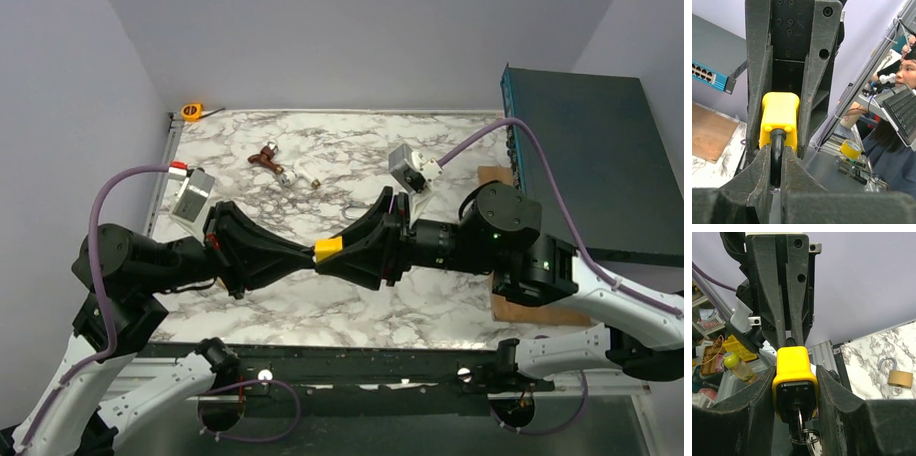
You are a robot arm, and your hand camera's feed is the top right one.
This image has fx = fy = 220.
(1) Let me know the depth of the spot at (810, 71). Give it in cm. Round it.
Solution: 17
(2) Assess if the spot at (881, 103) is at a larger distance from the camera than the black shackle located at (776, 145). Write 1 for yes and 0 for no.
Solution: 1
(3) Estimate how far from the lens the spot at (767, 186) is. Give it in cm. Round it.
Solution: 8
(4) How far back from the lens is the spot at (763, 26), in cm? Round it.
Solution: 18
